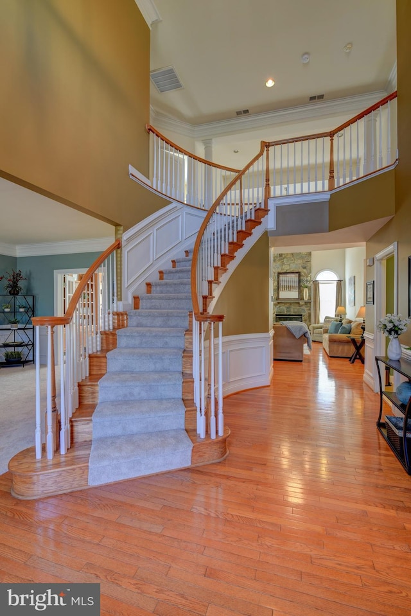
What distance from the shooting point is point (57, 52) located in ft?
8.55

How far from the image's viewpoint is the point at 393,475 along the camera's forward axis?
7.27ft

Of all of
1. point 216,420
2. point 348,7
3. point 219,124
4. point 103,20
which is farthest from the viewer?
point 219,124

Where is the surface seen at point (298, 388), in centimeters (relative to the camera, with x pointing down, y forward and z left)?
(131, 450, -151)

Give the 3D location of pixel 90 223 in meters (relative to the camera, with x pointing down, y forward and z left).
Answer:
(-1.43, 4.72, 1.96)

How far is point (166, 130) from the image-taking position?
6137mm

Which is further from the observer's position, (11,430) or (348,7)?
(348,7)

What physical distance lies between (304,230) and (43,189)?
3.73m

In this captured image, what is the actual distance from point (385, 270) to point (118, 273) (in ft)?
13.5

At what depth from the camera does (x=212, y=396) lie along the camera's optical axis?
2436mm

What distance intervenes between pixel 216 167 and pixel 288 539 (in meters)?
5.68

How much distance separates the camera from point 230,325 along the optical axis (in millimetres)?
4055

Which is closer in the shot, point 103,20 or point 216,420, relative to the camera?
point 216,420

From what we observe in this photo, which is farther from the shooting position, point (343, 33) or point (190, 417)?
point (343, 33)

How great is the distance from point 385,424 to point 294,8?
5.77m

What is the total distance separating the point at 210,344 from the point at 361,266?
8013 mm

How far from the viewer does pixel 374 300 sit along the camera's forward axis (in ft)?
14.5

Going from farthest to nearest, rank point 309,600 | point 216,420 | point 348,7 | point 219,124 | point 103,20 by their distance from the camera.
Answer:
point 219,124 → point 348,7 → point 103,20 → point 216,420 → point 309,600

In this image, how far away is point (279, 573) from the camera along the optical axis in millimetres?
1387

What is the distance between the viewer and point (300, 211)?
458cm

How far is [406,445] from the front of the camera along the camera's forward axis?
7.52 feet

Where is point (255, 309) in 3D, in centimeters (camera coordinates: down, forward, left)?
(3, 450, -81)

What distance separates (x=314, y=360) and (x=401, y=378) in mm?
3465
